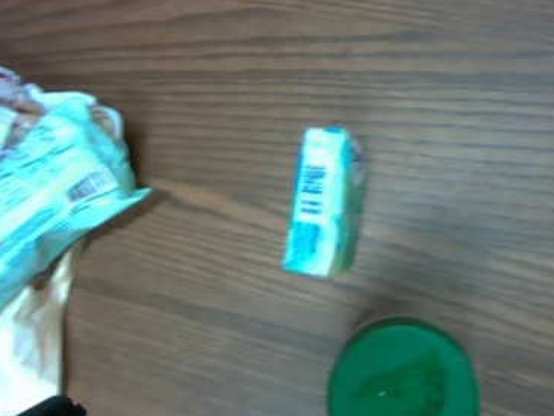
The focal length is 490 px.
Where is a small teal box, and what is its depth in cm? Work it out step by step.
Location: (332, 177)
Endpoints: (316, 276), (339, 128)
Apparent size = sqrt((339 - 316)^2 + (276 - 128)^2) = 150 px
True size ≈ 7.5 cm
Distance from the camera = focal length * true size / apparent size = 490 * 7.5 / 150 = 24.5 cm
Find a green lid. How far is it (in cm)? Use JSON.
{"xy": [401, 392], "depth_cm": 20.7}
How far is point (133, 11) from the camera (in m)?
0.321
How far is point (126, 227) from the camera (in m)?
0.318
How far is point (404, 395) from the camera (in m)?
0.206
